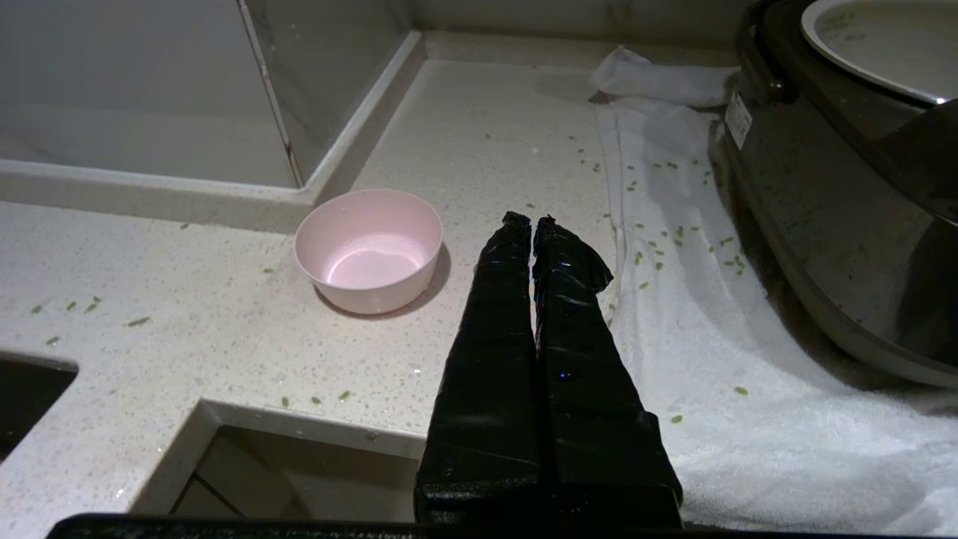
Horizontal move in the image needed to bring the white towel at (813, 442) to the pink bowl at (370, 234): left.
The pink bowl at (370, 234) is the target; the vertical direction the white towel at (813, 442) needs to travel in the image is up.
